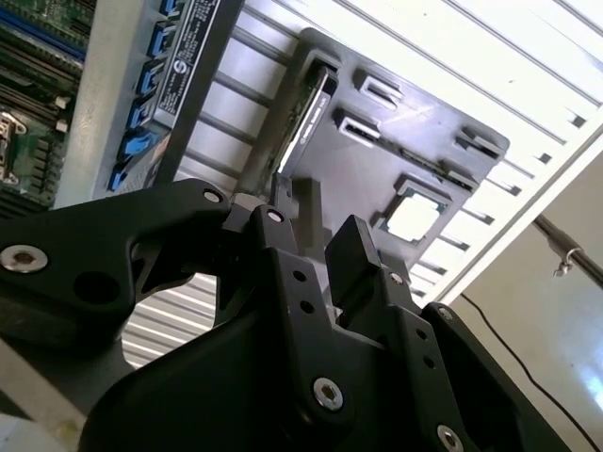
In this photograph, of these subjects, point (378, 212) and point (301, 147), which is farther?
point (378, 212)

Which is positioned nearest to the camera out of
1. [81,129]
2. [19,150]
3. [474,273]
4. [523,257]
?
[81,129]

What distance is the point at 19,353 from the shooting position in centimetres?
6.0

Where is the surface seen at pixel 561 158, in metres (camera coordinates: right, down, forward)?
(0.255, -0.065, 0.362)

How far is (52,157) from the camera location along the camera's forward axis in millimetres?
338

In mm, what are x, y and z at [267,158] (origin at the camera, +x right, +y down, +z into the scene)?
(-31, -63, 350)

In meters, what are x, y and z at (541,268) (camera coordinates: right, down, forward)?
(1.043, 0.189, 1.601)

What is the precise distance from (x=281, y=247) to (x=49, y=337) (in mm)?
54

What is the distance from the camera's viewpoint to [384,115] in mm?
333

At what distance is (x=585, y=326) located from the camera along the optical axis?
179.3 centimetres

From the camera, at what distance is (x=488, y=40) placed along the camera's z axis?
1.011ft

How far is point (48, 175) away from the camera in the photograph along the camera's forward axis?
348 millimetres

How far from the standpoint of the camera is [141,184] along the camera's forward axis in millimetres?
311

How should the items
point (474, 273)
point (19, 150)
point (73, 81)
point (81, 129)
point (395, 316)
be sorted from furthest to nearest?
point (474, 273)
point (19, 150)
point (73, 81)
point (81, 129)
point (395, 316)

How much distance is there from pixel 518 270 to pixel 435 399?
1790 millimetres

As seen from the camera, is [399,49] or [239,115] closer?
[399,49]

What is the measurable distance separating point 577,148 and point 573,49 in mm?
94

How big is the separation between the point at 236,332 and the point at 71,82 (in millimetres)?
321

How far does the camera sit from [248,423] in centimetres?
6.0

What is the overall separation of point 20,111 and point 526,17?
430mm

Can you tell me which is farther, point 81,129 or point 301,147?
point 301,147

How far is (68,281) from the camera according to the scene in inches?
2.50

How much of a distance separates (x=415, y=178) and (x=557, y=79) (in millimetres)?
145
